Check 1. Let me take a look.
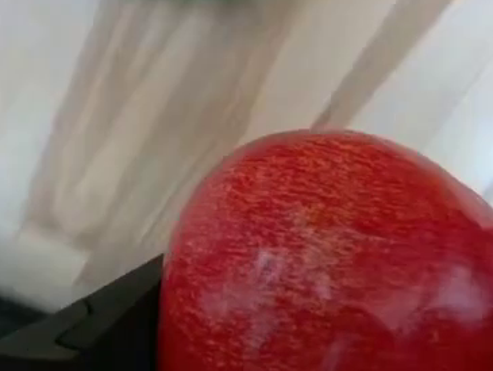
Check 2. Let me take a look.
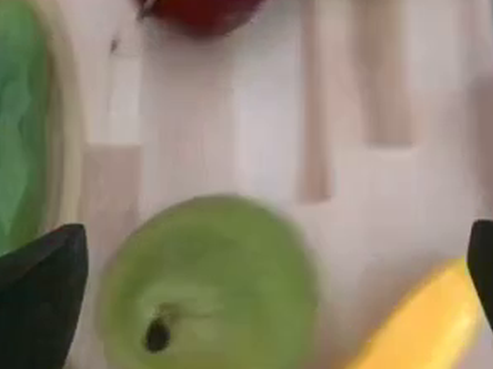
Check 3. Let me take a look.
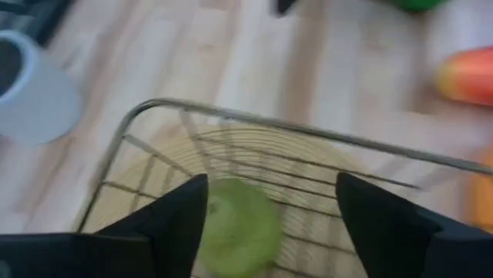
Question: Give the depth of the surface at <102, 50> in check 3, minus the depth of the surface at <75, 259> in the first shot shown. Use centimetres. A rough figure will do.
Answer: 15 centimeters

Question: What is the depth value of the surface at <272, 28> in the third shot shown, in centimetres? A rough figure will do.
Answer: 33 centimeters

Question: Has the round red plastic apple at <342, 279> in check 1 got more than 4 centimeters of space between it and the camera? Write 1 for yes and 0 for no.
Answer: 1

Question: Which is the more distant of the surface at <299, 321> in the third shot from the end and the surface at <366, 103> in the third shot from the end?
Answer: the surface at <366, 103> in the third shot from the end

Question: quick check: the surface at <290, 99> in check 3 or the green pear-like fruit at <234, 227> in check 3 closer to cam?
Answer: the green pear-like fruit at <234, 227> in check 3

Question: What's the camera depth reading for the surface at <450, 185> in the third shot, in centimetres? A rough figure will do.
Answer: 25 centimeters

